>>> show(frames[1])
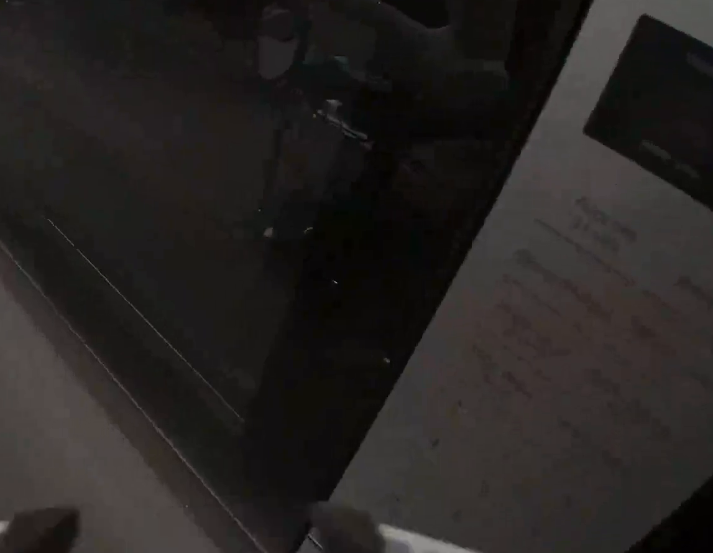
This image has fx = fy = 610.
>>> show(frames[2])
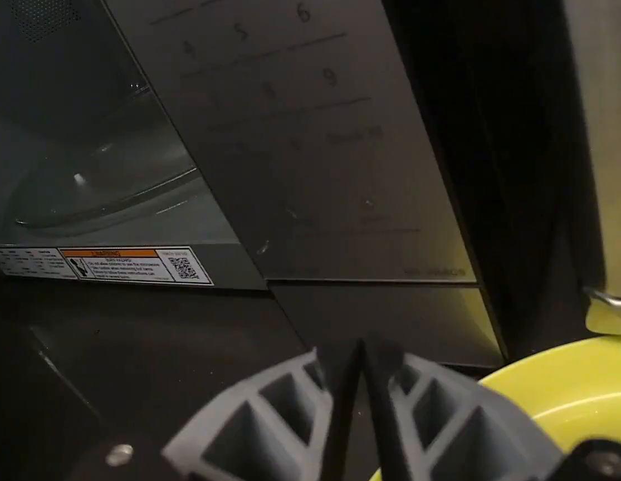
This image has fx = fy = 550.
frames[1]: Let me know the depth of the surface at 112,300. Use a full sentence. The estimated depth of the surface at 112,300 from the camera is 12.7 inches.
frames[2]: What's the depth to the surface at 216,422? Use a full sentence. The distance between the lens and the surface at 216,422 is 3.6 inches.
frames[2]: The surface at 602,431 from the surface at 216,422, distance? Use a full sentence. In the real scene, the surface at 602,431 and the surface at 216,422 are separated by 5.3 inches, point to point.
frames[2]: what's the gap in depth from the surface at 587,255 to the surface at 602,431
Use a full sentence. Relative to the camera, the surface at 602,431 is deeper than the surface at 587,255 by 0.9 inches.
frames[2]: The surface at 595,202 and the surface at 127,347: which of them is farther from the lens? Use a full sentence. Between the surface at 595,202 and the surface at 127,347, the greater distance from the camera belongs to the surface at 127,347.
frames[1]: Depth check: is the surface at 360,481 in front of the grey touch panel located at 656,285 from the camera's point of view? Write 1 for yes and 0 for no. 0
